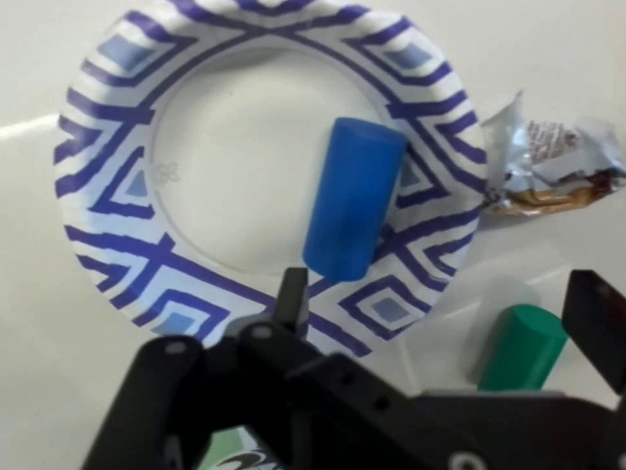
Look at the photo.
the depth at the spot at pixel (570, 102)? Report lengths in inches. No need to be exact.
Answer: Around 8 in
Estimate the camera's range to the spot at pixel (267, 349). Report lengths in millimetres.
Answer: Around 108 mm
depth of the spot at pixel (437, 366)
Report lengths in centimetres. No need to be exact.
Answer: Around 26 cm
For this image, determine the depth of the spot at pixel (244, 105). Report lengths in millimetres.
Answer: Around 188 mm
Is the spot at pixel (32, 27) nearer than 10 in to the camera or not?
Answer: Yep
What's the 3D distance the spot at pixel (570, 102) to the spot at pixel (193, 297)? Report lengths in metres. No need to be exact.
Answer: Around 0.18 m
